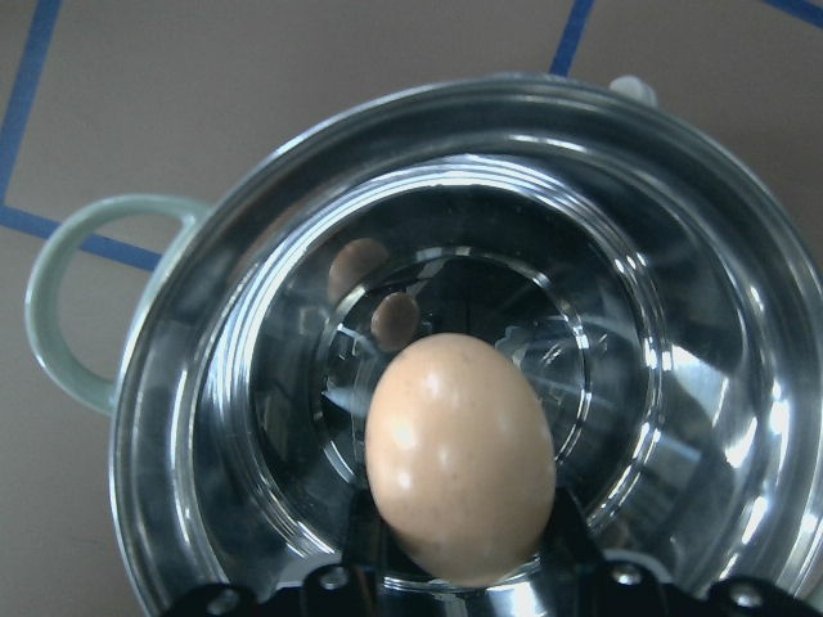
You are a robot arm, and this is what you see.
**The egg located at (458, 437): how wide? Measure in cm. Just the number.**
4.3

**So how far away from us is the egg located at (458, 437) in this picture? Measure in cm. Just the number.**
12.7

